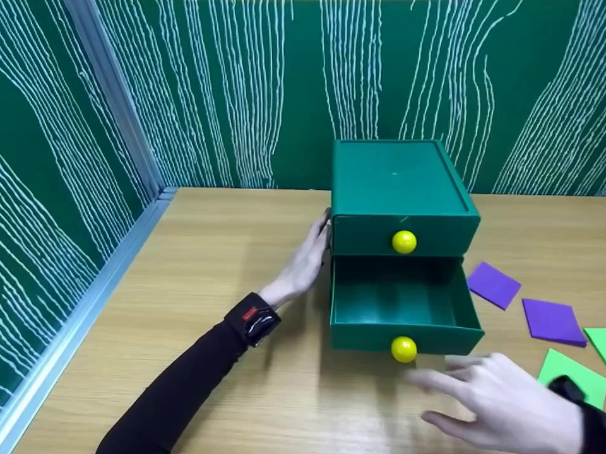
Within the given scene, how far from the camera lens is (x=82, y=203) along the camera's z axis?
2.250ft

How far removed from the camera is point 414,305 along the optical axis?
1.577 ft

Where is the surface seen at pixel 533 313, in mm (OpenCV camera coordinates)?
(387, 145, 546)

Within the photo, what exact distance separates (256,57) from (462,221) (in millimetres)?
508

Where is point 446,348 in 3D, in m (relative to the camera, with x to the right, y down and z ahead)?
(0.181, 0.153, 0.412)

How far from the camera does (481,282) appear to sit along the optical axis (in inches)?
23.28

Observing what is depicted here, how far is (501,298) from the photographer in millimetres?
570

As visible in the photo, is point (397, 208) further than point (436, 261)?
No

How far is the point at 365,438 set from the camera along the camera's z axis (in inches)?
16.78

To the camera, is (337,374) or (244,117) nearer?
(337,374)

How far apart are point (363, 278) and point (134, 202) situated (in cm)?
65.1

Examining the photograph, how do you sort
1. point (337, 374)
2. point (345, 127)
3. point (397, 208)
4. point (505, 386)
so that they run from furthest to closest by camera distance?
point (345, 127) > point (337, 374) > point (397, 208) > point (505, 386)

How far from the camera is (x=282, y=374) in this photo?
496mm

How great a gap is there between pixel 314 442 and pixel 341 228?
27.9 cm

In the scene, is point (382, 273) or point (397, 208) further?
point (382, 273)

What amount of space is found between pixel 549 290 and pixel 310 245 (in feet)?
1.50

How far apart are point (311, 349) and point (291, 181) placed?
0.47m

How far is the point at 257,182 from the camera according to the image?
0.89 metres

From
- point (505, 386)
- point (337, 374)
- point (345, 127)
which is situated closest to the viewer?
point (505, 386)

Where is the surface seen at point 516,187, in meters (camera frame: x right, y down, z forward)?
(0.534, -0.100, 0.816)

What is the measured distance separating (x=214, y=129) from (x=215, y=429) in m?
0.61

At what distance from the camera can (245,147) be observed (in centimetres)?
81.6

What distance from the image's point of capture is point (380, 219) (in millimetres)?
426
